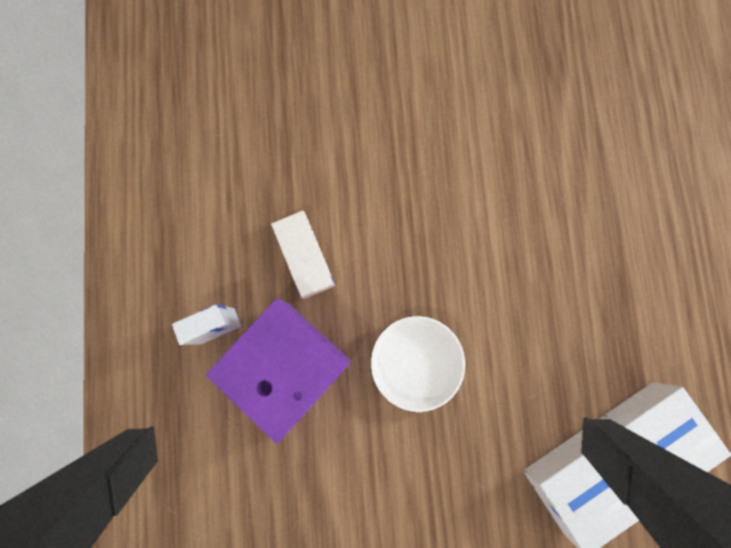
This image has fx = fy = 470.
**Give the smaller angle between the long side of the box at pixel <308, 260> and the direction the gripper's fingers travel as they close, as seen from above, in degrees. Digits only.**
68

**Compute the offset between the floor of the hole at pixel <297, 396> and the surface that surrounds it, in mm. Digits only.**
4

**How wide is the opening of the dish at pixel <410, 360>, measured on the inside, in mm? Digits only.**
85

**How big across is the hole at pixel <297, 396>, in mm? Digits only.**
8

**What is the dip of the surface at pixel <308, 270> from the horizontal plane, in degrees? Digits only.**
0

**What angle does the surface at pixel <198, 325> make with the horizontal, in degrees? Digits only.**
0

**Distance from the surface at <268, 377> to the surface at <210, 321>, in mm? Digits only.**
73

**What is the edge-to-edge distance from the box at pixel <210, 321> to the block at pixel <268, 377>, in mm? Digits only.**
20

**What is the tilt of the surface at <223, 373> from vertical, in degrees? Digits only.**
90

